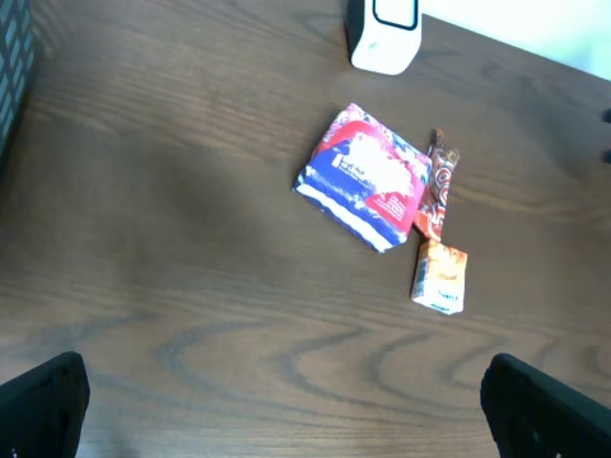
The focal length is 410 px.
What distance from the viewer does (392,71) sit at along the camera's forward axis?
1.918ft

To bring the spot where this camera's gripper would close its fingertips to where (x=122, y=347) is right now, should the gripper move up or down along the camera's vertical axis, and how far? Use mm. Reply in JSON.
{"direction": "down", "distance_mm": 70}

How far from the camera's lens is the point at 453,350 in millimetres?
491

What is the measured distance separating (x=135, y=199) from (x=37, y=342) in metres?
0.152

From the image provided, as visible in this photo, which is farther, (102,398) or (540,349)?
(540,349)

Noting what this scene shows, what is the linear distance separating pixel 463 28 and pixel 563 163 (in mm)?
284

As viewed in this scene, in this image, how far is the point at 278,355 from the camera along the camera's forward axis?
40.5cm

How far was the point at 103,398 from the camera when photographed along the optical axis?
333mm

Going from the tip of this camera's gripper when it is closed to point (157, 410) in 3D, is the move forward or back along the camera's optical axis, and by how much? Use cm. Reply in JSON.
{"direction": "forward", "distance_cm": 25.1}

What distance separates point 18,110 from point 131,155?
0.107m

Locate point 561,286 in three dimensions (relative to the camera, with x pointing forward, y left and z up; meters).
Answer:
(0.604, -0.364, -0.082)

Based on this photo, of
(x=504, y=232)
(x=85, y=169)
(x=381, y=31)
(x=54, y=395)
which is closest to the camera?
(x=54, y=395)

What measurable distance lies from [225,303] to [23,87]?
0.273 metres

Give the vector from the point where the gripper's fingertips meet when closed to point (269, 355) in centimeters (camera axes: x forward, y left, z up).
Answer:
(30.7, 3.0, -9.0)

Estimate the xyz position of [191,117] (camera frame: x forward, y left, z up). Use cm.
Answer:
(45.4, 12.7, 12.4)

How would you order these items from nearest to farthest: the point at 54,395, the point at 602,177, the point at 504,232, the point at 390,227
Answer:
the point at 54,395, the point at 390,227, the point at 504,232, the point at 602,177

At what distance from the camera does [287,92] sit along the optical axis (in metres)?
0.521

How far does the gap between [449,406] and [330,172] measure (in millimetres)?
291

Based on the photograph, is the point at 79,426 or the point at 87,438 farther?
the point at 87,438

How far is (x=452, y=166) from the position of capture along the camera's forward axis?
23.31 inches

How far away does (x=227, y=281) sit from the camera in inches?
16.08

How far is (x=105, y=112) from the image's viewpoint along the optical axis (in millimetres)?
415

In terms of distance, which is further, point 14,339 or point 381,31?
point 381,31

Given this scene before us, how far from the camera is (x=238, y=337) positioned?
0.395 m

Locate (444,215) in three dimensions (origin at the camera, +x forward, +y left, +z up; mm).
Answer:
(558, -184, 18)

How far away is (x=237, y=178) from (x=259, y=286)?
0.121 meters

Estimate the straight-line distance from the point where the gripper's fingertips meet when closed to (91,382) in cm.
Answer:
30.9
